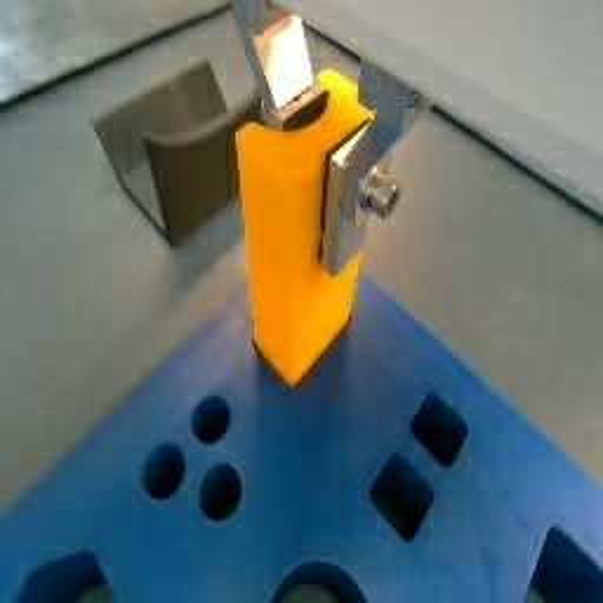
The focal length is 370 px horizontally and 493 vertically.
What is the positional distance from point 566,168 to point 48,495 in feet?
0.637

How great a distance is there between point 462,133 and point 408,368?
0.271 meters

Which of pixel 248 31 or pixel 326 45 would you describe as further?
pixel 326 45

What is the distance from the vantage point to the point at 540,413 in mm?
238

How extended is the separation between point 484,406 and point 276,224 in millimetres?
129

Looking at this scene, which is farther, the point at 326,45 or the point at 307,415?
the point at 326,45

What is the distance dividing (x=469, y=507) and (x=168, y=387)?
145mm

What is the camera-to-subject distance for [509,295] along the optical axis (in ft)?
0.927

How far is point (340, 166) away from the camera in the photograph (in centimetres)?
11.5

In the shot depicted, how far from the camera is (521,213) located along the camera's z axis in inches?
12.87

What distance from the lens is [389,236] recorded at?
12.06 inches

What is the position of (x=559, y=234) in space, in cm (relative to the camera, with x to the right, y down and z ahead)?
(22.9, -4.5, 31.6)

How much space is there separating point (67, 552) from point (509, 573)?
0.589 feet

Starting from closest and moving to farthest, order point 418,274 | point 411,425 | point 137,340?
point 411,425
point 137,340
point 418,274

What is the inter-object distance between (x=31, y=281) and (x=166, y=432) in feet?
0.580

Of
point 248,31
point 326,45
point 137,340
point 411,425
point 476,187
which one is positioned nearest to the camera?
point 248,31

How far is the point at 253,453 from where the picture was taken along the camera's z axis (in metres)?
0.168

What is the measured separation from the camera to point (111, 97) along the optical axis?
385 millimetres

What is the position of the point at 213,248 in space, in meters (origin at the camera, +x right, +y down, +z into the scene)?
(-0.064, -0.033, 0.292)

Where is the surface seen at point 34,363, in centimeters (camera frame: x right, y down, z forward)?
(-17.1, 2.9, 23.9)

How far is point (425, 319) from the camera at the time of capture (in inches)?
10.59

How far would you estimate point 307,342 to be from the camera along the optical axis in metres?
0.174

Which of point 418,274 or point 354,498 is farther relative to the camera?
point 418,274
